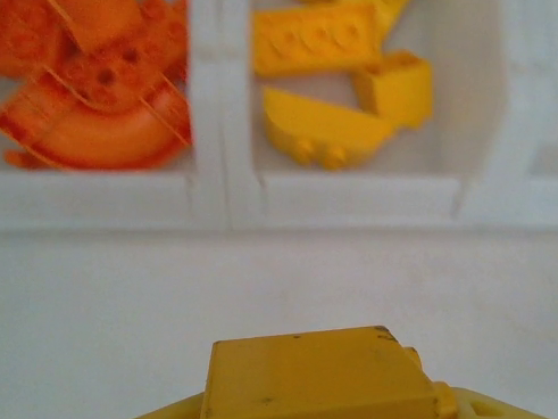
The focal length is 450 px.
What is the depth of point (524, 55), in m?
0.176
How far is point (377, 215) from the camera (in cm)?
20.8
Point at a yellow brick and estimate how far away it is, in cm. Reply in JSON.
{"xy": [331, 38], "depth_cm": 22.8}
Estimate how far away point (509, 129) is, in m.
0.180
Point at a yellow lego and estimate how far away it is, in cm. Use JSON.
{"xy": [393, 89], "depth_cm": 22.2}
